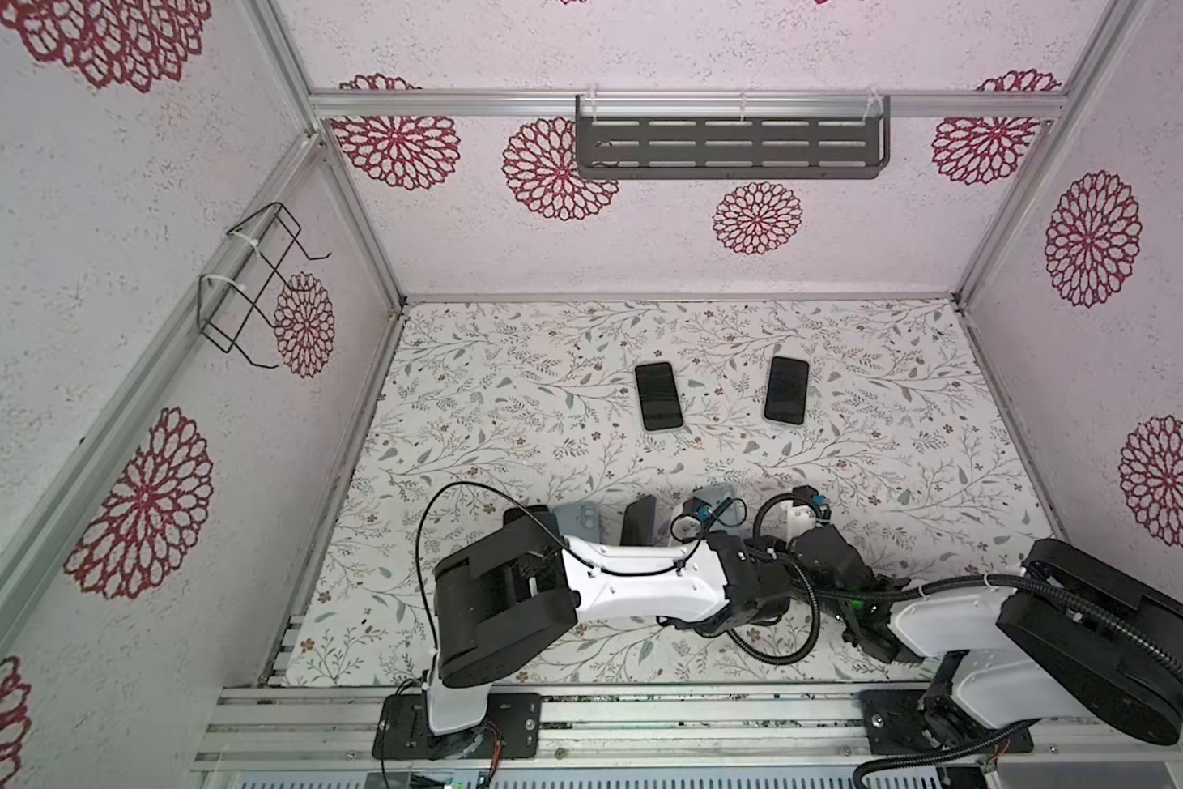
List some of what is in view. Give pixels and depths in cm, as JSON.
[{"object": "black phone", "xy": [659, 402], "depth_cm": 106.9}]
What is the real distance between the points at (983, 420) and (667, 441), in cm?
55.8
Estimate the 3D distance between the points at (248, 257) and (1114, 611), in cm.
100.0
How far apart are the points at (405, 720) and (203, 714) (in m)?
0.252
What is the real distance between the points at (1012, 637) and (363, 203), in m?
1.128
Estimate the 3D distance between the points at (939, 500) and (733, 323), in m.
0.483
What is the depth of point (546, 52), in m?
0.897
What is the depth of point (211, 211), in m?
0.762
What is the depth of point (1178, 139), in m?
0.779
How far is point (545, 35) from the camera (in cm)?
87.6
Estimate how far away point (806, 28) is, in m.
0.877
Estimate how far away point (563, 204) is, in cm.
110.8
